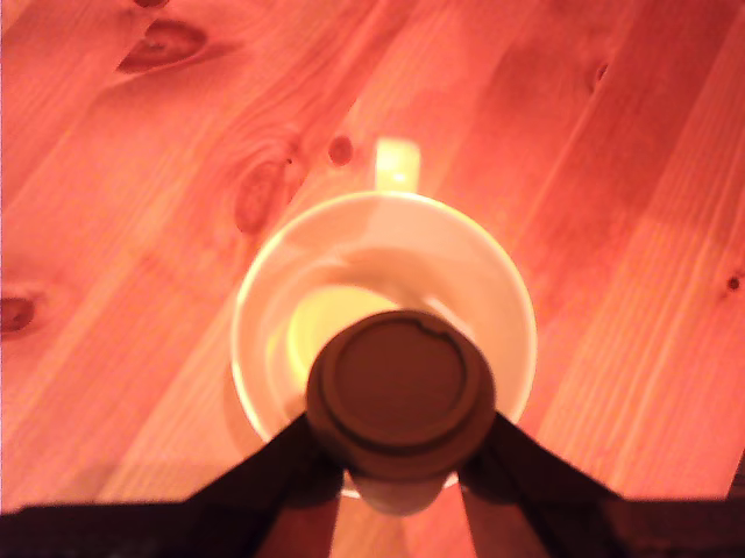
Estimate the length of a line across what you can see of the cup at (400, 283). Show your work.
Physical size ~ 7.6 cm
Endpoints: (238, 296), (519, 275)
Size in the image = sqrt((519 - 238)**2 + (296 - 275)**2) = 282 px
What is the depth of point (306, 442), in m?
0.097
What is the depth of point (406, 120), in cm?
23.7
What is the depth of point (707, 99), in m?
0.257
